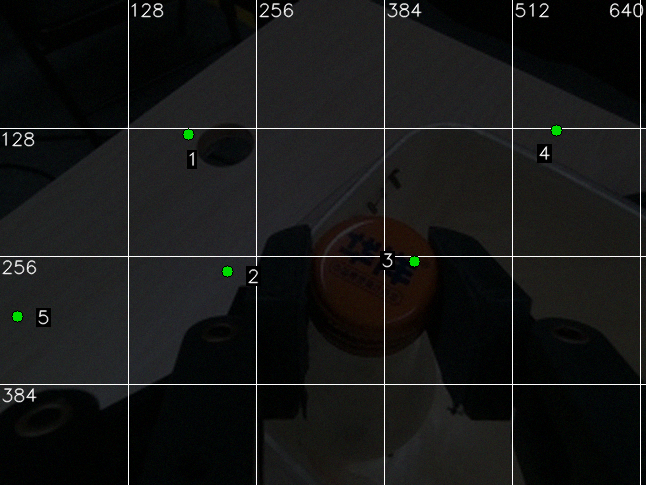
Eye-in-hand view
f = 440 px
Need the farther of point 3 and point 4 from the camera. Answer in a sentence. The farther one is point 4.
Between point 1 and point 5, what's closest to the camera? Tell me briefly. Going with point 5.
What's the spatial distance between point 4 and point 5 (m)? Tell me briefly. Approximately 0.456 meters.
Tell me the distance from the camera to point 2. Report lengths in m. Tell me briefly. Looks like 0.323 meters.
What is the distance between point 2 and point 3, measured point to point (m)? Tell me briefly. 0.247 meters
